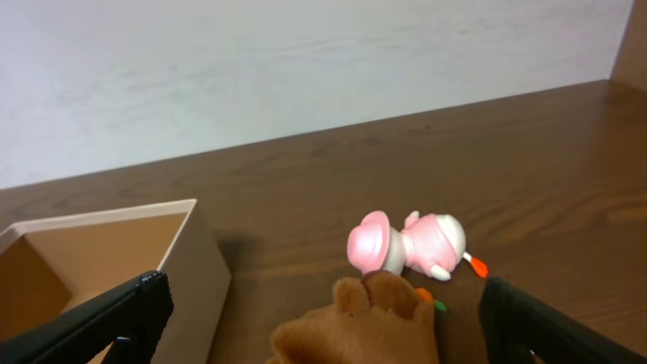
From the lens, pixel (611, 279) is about 27 centimeters away.
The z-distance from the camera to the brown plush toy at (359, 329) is 18 centimeters.
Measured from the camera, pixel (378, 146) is 54 centimeters away.
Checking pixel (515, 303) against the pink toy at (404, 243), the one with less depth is pixel (515, 303).
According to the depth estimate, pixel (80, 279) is 35 centimeters from the camera.
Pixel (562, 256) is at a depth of 30 centimeters.
